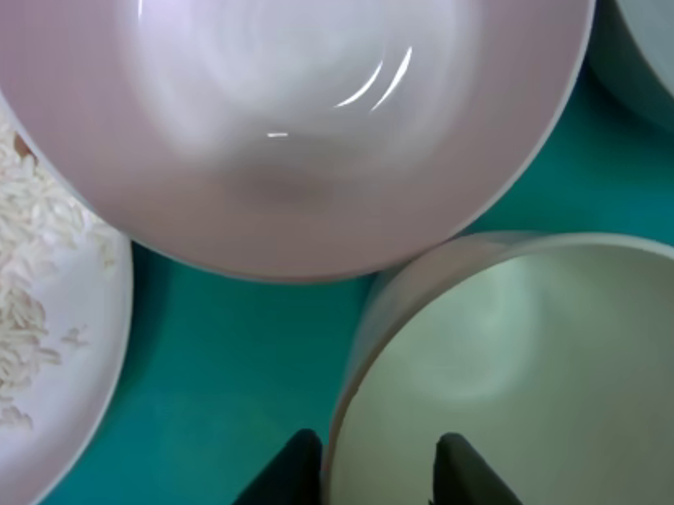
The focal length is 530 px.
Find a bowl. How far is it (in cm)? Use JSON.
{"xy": [288, 122], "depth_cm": 14.4}
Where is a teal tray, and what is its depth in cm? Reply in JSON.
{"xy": [238, 349], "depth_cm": 16.0}
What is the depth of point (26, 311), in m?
0.15
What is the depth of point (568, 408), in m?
0.14
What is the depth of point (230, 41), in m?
0.14
